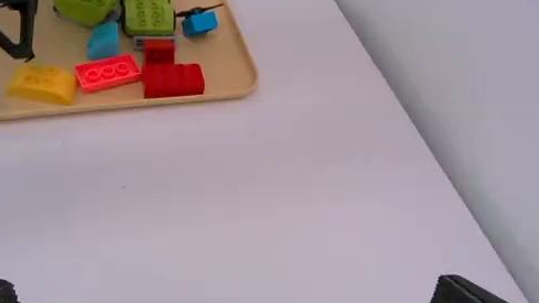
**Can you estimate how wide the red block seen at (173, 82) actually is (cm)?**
3.4 cm.

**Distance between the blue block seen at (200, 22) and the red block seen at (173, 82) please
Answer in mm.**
93 mm.

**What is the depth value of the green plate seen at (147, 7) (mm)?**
512 mm.

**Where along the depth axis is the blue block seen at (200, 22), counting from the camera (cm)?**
50.2 cm.

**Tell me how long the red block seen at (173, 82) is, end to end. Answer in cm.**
6.3 cm.

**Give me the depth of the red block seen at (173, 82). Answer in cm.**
45.4 cm.

